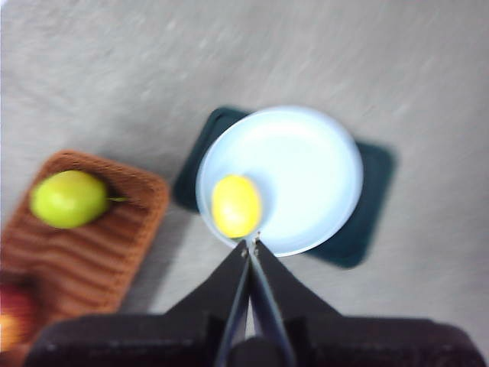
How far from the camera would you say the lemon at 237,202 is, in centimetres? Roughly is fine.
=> The depth is 39 centimetres.
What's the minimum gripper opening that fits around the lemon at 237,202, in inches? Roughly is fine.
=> I'd estimate 2 inches.
